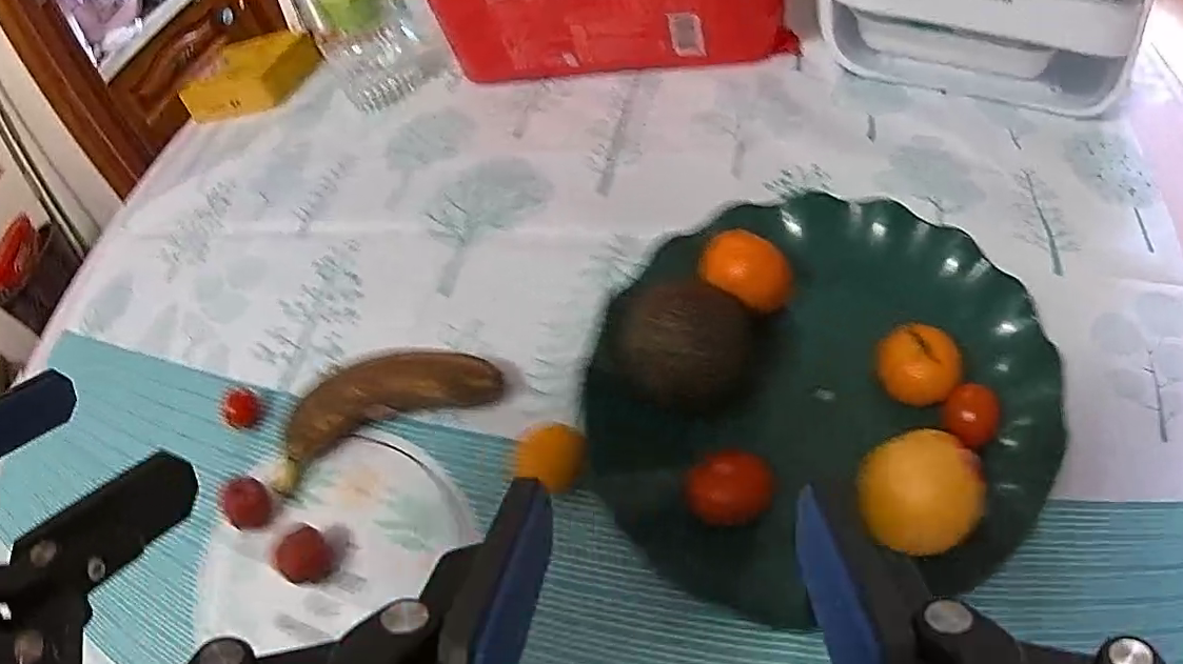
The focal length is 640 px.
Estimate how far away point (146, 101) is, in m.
1.088
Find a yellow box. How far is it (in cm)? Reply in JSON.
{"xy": [258, 74], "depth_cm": 56.2}
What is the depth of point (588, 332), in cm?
36.2
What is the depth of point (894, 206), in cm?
35.0
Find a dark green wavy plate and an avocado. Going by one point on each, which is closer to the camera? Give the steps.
Dark green wavy plate: at (872, 268), depth ≈ 34.6 cm
Avocado: at (685, 335), depth ≈ 28.2 cm
Compare the depths: 28.2 < 34.6
Closer: avocado
